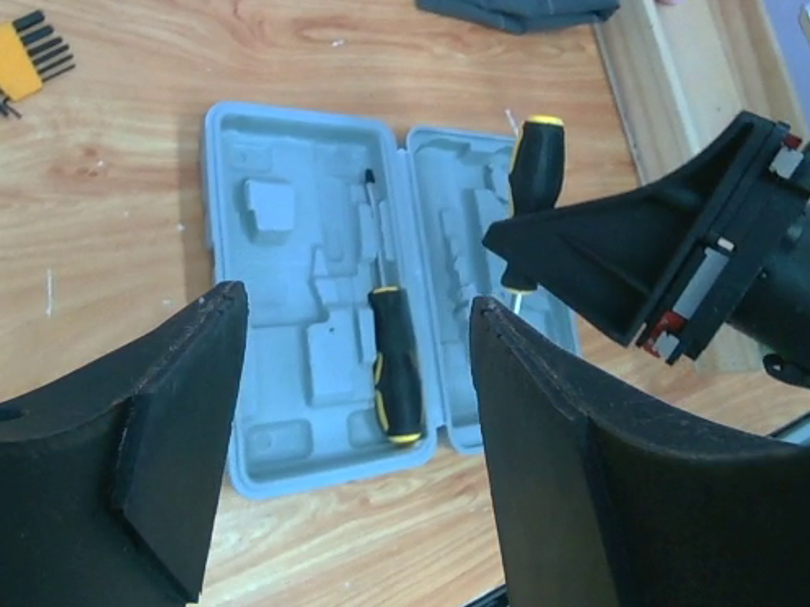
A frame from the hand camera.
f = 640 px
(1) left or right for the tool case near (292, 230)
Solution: Left.
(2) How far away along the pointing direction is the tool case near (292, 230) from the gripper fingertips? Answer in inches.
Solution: Approx. 5.7 in.
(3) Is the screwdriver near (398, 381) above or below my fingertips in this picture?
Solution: Below.
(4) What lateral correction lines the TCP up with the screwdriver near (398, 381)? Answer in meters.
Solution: Right: 0.021 m.
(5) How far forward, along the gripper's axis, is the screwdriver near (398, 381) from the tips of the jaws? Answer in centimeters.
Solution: Approx. 7.6 cm.
